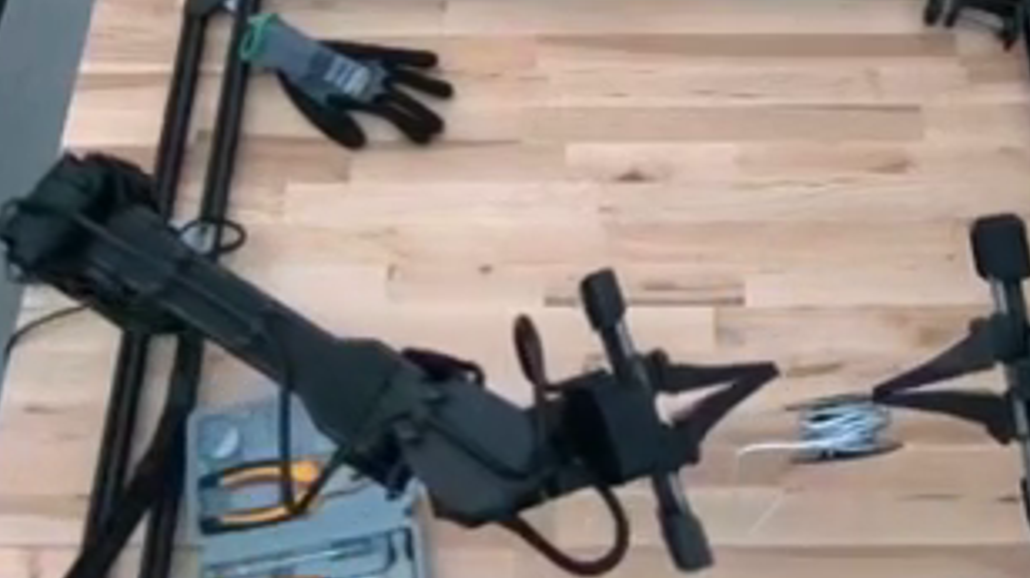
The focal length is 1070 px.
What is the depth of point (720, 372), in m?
0.639
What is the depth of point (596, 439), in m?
0.573
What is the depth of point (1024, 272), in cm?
60.6
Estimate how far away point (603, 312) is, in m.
0.620
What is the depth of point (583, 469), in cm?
60.1
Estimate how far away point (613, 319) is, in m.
0.620
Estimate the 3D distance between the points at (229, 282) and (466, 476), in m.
0.202
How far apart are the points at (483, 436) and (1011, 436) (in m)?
0.298
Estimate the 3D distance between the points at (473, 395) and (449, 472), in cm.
3.9
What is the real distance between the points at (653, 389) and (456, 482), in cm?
14.6
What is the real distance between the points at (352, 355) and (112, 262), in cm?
14.8
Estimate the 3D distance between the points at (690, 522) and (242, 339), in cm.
28.0
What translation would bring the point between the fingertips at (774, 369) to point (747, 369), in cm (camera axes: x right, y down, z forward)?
-1.7, -0.2, -0.9
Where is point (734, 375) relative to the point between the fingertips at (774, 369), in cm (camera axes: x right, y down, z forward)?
-2.6, 0.1, -1.2
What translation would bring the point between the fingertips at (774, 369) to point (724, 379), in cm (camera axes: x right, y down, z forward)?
-3.2, 0.3, -1.4
